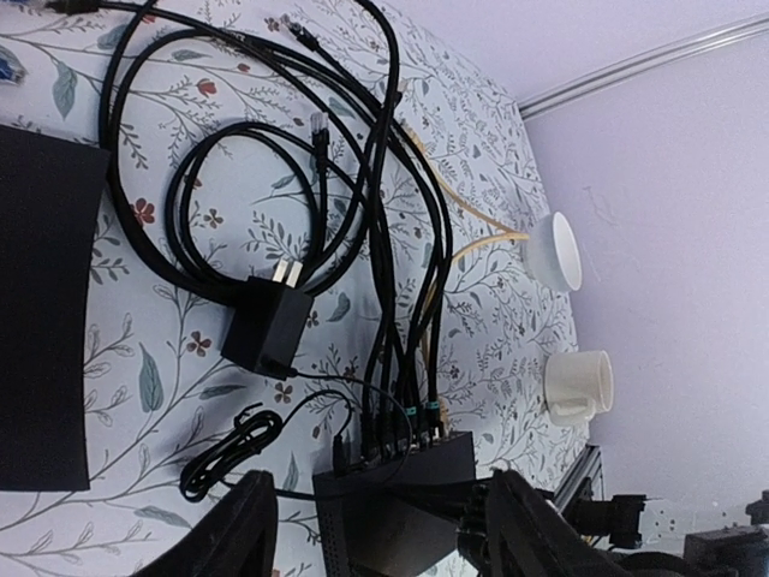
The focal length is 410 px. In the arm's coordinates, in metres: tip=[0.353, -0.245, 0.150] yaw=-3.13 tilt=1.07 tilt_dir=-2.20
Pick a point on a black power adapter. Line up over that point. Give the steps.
Black power adapter: at (273, 309)
Going straight down, the gripper lands at: (177, 443)
Error right in the picture: about 0.029 m
Error up in the picture: about 0.073 m
Picture right, in the arm's axes = (cos(yaw), sin(yaw)) = (cos(-3.13), sin(-3.13)) = (-1.000, -0.012)
Picture up, in the arm's axes = (-sin(yaw), cos(yaw)) = (0.012, -1.000)
Move = error right * picture right + error up * picture up = 0.029 * (-1.000, -0.012) + 0.073 * (0.012, -1.000) = (-0.028, -0.073) m
Target = tip + move = (0.353, -0.245) + (-0.028, -0.073) = (0.325, -0.318) m
Distance to move = sqrt((-0.028)^2 + (-0.073)^2) = 0.078 m
Already lined up (within 0.02 m)? 0.078 >= 0.02, so no
